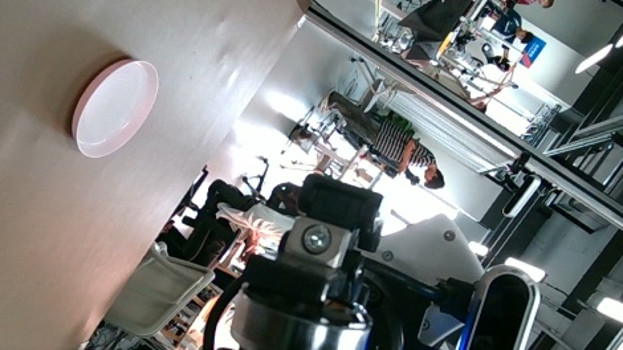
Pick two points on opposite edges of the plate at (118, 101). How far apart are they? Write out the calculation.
True span ~ 18.0 cm
Edges: (77, 143), (153, 68)
Span in pixels = sqrt((153 - 77)**2 + (143 - 68)**2) = 107 px
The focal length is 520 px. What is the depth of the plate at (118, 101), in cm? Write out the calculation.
Depth = focal length * true span / span in pixels = 520 * 18.0 / 107 = 87.5 cm
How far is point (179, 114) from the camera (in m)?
1.119
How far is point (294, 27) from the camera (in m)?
1.416
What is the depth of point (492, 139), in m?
1.251
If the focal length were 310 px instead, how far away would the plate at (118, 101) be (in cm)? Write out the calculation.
Depth = focal length * true span / span in pixels = 310 * 18.0 / 107 = 52.1 cm
